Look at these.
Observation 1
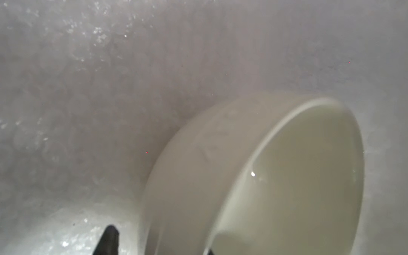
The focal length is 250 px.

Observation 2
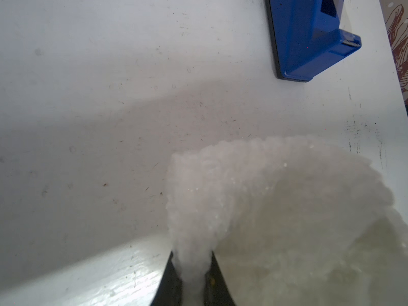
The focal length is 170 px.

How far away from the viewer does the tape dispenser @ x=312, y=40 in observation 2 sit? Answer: about 19.3cm
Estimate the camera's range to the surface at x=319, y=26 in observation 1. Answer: about 23.2cm
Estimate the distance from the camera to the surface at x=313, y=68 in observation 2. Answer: about 21.5cm
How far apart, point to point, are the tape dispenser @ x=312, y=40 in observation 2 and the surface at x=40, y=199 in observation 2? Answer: about 28.0cm
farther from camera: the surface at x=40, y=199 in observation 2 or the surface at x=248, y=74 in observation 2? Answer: the surface at x=248, y=74 in observation 2
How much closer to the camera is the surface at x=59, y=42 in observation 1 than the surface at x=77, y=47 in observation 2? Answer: 3.8cm
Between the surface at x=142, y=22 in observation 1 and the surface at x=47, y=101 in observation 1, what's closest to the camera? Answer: the surface at x=47, y=101 in observation 1
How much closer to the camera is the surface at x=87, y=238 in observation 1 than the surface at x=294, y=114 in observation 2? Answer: 12.3cm
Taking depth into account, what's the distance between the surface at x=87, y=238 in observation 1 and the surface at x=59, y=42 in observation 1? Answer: about 8.2cm
